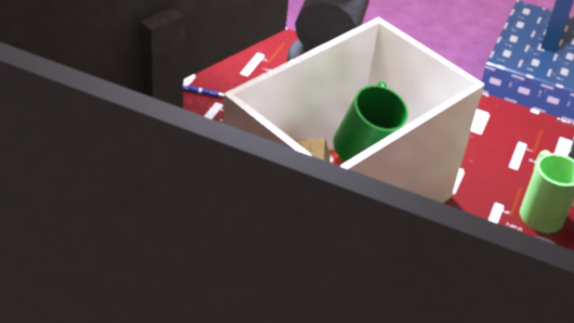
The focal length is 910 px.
the point at x=294, y=46 vs the mug near x=377, y=113 farther: The point at x=294, y=46.
the point at x=540, y=321 depth value: 0.65 m.
the point at x=471, y=188 depth value: 1.41 m.
the point at x=564, y=139 distance from lens: 1.52 m.
camera range to the point at x=386, y=180: 1.20 m.
